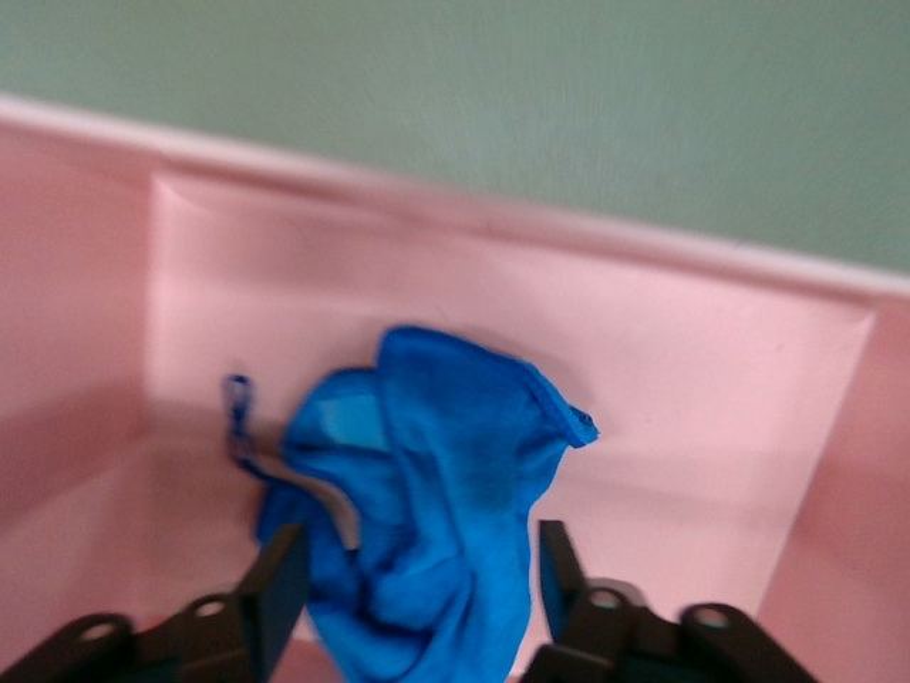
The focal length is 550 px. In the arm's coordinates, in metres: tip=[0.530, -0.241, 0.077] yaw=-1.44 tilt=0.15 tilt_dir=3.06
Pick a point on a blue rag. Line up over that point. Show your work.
Blue rag: pixel (444, 441)
Where the gripper would land: (432, 468)
Offset right in the image ≈ 0.005 m
Offset up in the image ≈ 0.012 m
Image right, in the arm's axes = (cos(yaw), sin(yaw)) = (cos(-1.44), sin(-1.44)) = (0.130, -0.991)
Image up, in the arm's axes = (-sin(yaw), cos(yaw)) = (0.991, 0.130)
Move = offset right · image right + offset up · image up = 0.005 · (0.130, -0.991) + 0.012 · (0.991, 0.130) = (0.013, -0.003) m
New position = tip + move = (0.530, -0.241) + (0.013, -0.003) = (0.543, -0.244) m
Length of the move = √(0.013² + (-0.003)²) = 0.013 m
Lined up before moving (within 0.02 m)? 0.013 < 0.02, so yes
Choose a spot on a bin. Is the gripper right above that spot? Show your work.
Bin: pixel (175, 259)
Where the gripper would land: (432, 468)
Offset right in the image ≈ -0.107 m
Offset up in the image ≈ 0.077 m
Image right, in the arm's axes = (cos(yaw), sin(yaw)) = (cos(-1.44), sin(-1.44)) = (0.130, -0.991)
Image up, in the arm's axes = (-sin(yaw), cos(yaw)) = (0.991, 0.130)
Move = offset right · image right + offset up · image up = -0.107 · (0.130, -0.991) + 0.077 · (0.991, 0.130) = (0.062, 0.116) m
New position = tip + move = (0.530, -0.241) + (0.062, 0.116) = (0.592, -0.125) m
Length of the move = √(0.062² + 0.116²) = 0.132 m
Lined up (within 0.02 m)? 0.132 ≥ 0.02, so no
